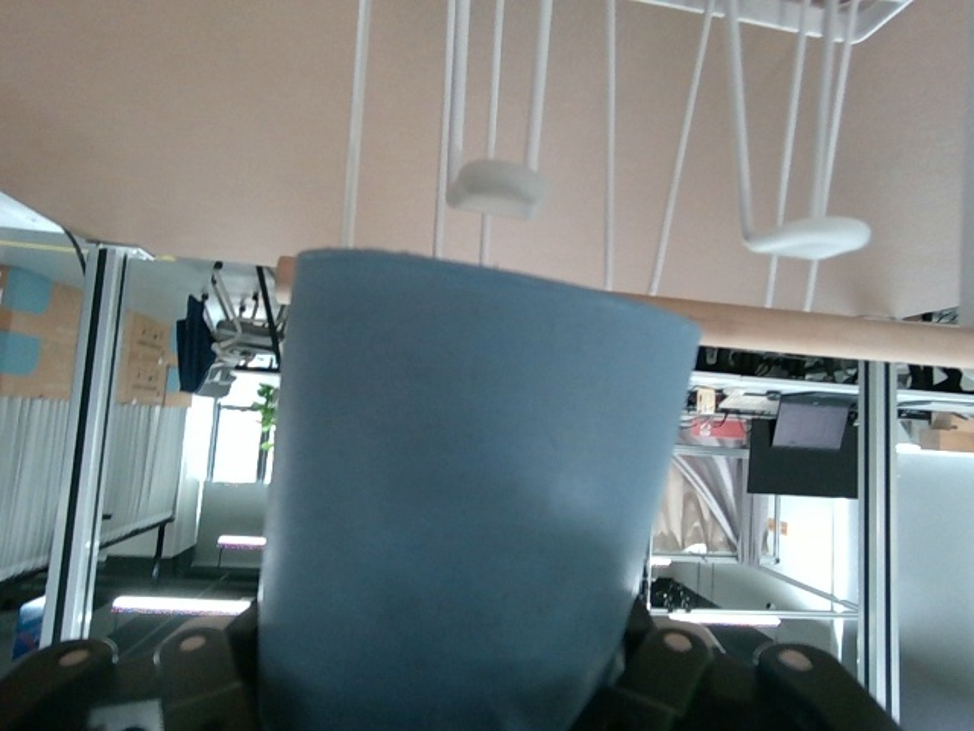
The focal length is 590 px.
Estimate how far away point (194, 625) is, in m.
0.116
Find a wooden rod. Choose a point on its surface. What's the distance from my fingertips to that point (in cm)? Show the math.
Where the fingertips would meet: at (454, 595), depth ≈ 16.4 cm
Wooden rod: at (807, 325), depth ≈ 18.2 cm
Ahead = object depth − fingertip depth = 18.2 − 16.4 = 1.8 cm
Right of the fingertips ≈ 10.8 cm
Down from the fingertips ≈ -7.7 cm
Distance = √(ahead² + right² + down²) = √(1.8² + 10.8² + (-7.7)²) = 13.4 cm
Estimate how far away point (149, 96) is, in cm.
39.5
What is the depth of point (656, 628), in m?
0.116
